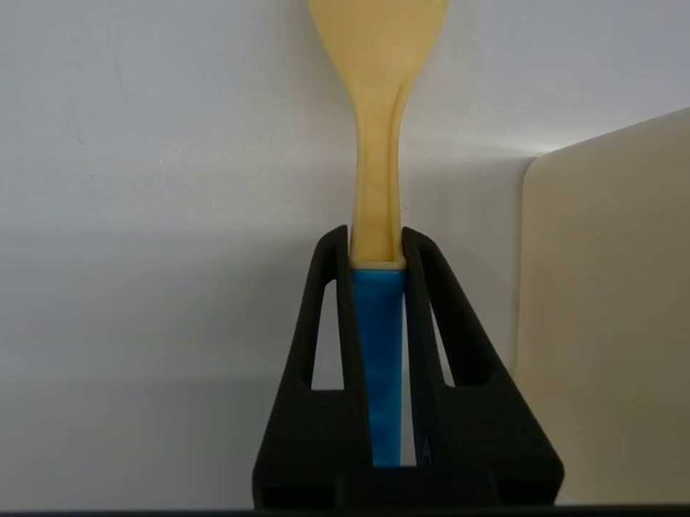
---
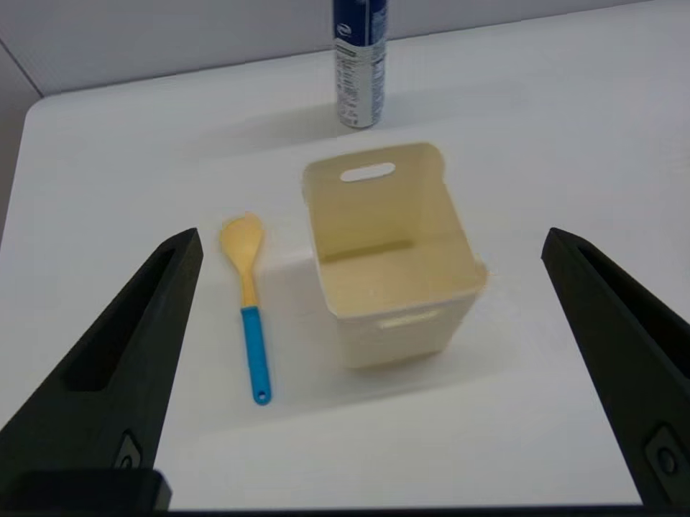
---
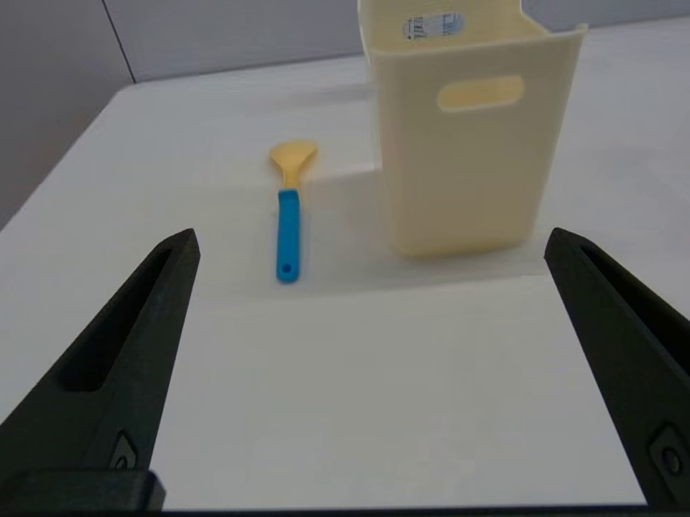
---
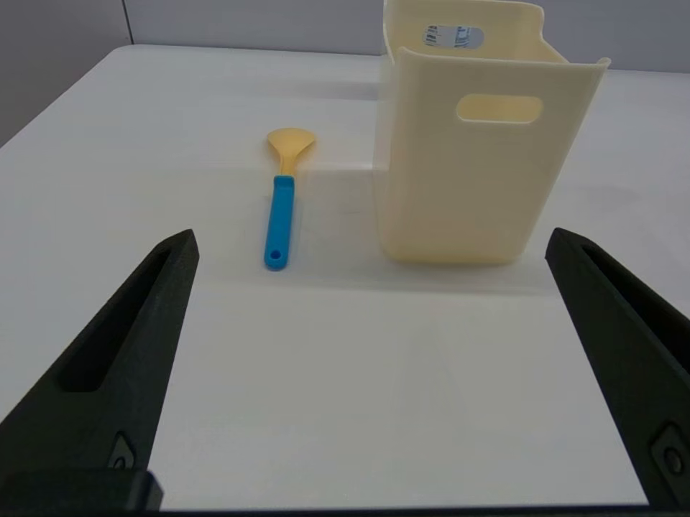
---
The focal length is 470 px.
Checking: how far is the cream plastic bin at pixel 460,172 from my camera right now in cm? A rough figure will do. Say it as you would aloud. Twenty-four centimetres.
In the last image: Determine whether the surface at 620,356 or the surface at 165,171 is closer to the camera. The surface at 620,356.
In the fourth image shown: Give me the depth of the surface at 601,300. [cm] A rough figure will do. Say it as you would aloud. Ten centimetres.
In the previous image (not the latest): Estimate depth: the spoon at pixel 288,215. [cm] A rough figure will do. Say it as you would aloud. Thirty-two centimetres.
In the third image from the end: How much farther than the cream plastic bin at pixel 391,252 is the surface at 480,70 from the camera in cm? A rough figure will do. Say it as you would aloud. Twelve centimetres.
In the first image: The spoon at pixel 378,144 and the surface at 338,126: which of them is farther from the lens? The surface at 338,126.
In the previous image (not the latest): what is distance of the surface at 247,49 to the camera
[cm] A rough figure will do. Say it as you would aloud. Fifty-seven centimetres.
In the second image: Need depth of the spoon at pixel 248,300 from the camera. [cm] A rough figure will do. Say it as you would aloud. Thirty-nine centimetres.
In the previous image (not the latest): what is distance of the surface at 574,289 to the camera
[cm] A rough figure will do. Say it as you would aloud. Eleven centimetres.
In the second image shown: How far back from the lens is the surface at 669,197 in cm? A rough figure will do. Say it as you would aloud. Forty-four centimetres.
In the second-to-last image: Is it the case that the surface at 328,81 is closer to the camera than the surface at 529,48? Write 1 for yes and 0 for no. 0
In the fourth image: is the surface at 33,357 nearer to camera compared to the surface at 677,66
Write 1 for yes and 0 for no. 1
